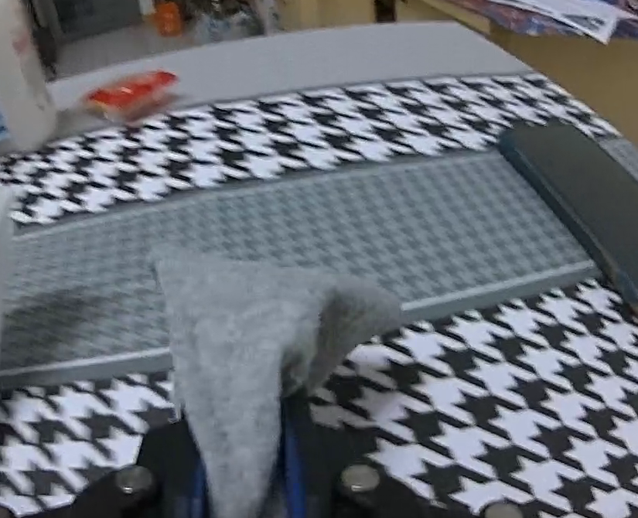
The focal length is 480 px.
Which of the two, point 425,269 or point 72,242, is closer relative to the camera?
point 425,269

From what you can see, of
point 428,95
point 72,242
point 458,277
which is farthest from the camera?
point 428,95

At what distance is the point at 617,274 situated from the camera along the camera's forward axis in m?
0.20

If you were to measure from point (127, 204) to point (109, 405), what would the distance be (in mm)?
138

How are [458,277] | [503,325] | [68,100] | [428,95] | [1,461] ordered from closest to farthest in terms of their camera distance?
[1,461]
[503,325]
[458,277]
[428,95]
[68,100]

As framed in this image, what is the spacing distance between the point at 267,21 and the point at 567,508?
2612mm

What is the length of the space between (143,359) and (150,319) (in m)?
0.02

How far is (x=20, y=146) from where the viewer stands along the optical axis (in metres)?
0.33

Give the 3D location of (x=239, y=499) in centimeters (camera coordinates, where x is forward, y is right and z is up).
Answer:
(8.0, -1.4, -4.5)

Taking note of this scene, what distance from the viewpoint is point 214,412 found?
88 millimetres

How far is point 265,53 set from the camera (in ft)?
1.46

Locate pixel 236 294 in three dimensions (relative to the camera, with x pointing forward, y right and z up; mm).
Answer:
(109, -19, -8)

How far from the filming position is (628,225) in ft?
0.73

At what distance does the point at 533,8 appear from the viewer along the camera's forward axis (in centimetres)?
61.5

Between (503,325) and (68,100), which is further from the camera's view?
(68,100)

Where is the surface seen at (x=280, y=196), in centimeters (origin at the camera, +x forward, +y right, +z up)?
(26.6, -2.2, 3.5)

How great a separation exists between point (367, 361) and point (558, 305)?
0.10 meters

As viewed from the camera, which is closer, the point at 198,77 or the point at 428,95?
the point at 428,95

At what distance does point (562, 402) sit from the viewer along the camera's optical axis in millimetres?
168

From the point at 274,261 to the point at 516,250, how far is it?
12.5 centimetres

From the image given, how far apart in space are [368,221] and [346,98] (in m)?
0.15

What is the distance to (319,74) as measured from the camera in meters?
0.40

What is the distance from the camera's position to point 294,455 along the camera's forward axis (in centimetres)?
8.2
